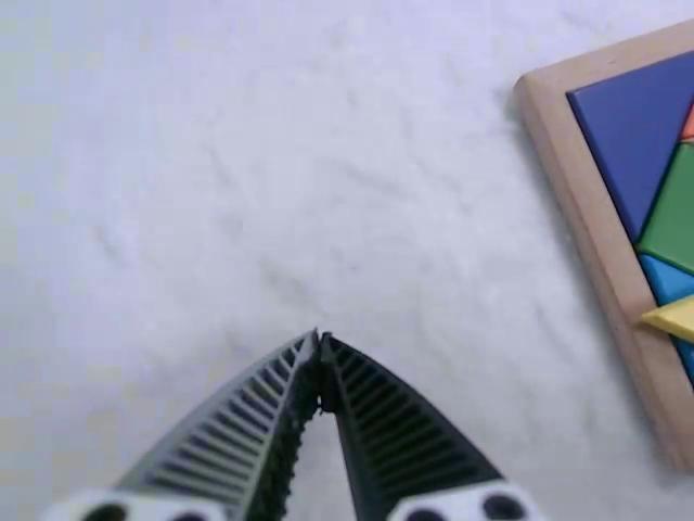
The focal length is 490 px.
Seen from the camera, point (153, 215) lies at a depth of 15.5 centimetres.
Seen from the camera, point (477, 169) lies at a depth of 15.1 centimetres.
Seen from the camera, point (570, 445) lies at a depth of 13.6 centimetres.
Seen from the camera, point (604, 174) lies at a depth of 13.8 centimetres.
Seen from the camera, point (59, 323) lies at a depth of 15.3 centimetres.
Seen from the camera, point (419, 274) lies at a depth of 14.7 centimetres.
